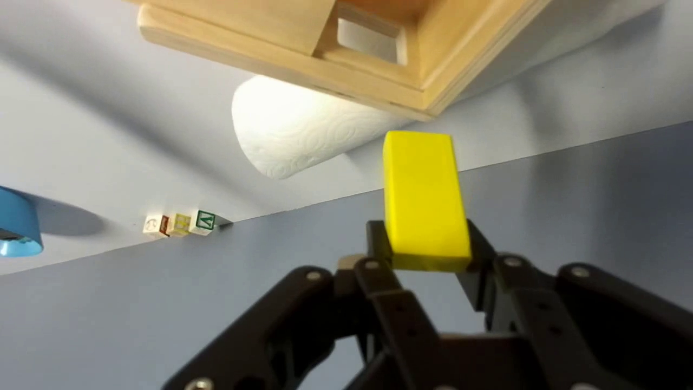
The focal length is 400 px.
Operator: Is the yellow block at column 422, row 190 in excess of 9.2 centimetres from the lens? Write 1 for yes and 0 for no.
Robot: 1
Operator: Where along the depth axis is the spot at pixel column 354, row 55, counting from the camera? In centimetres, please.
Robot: 19.3 centimetres.
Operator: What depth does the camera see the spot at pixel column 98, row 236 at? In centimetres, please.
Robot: 76.5 centimetres.
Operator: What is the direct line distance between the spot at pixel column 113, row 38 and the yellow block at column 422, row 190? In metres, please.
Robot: 0.317 metres.
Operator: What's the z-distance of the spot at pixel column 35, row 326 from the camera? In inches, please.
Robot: 32.5 inches.
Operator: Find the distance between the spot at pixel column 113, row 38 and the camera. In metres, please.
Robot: 0.340 metres.
